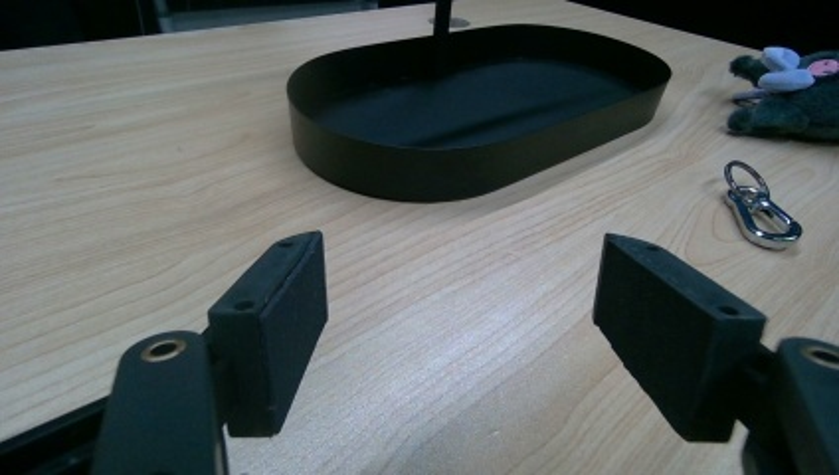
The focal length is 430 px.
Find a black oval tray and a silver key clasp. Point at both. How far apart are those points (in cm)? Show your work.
Black oval tray: at (475, 167), depth ≈ 21.7 cm
Silver key clasp: at (758, 204), depth ≈ 22.4 cm
Offset in the image plane ≈ 15.1 cm
Depth offset = 22.4 - 21.7 = 0.7 cm
Total distance = sqrt(offset in the image plane^2 + depth offset^2) = sqrt(15.1^2 + 0.7^2) = 15.1 cm
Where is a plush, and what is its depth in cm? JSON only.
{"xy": [792, 90], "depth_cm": 29.6}
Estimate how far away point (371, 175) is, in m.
0.215
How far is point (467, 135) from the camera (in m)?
0.276
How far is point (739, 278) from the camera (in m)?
0.190
